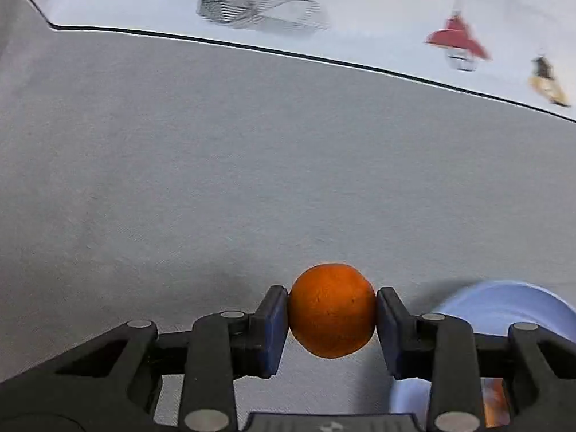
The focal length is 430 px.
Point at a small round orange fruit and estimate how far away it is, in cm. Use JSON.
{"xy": [333, 303], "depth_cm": 14.1}
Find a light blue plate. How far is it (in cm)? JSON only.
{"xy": [492, 306], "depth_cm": 26.9}
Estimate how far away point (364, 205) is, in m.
0.30
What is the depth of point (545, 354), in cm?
8.4
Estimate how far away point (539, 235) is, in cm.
34.3
